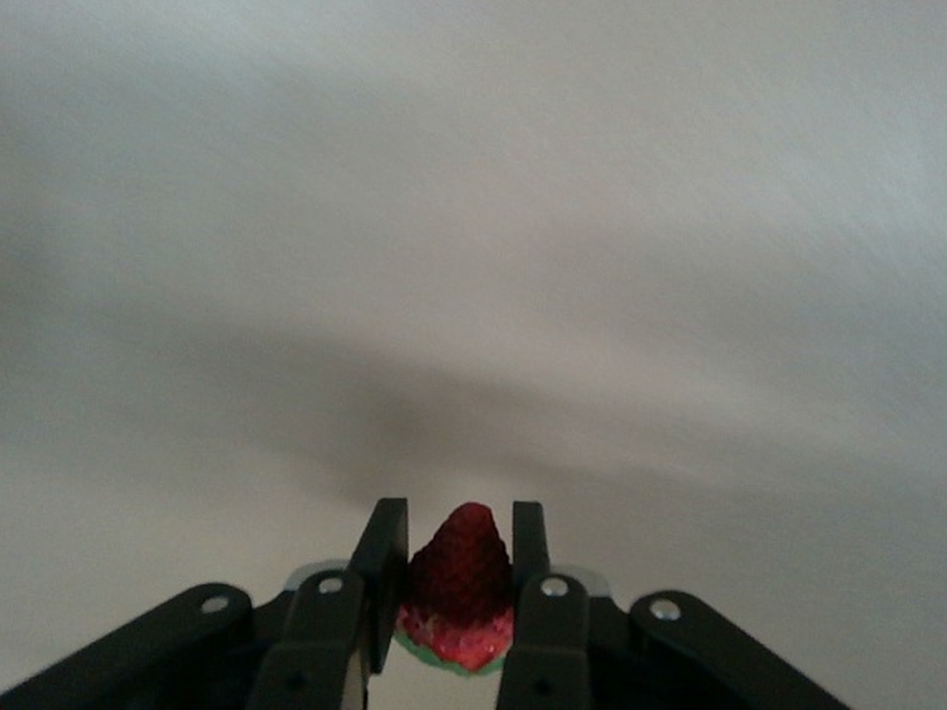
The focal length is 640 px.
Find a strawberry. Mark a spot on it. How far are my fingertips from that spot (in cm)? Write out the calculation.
Where the fingertips would meet: at (458, 562), depth ≈ 16.4 cm
Strawberry: at (454, 614), depth ≈ 14.1 cm
Ahead = object depth − fingertip depth = 14.1 − 16.4 = -2.3 cm
Right of the fingertips ≈ 0.1 cm
Down from the fingertips ≈ 0.3 cm
Total distance = √(ahead² + right² + down²) = √((-2.3)² + 0.1² + 0.3²) = 2.3 cm
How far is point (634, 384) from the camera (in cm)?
19.5
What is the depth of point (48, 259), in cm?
20.4
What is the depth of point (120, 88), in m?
0.188
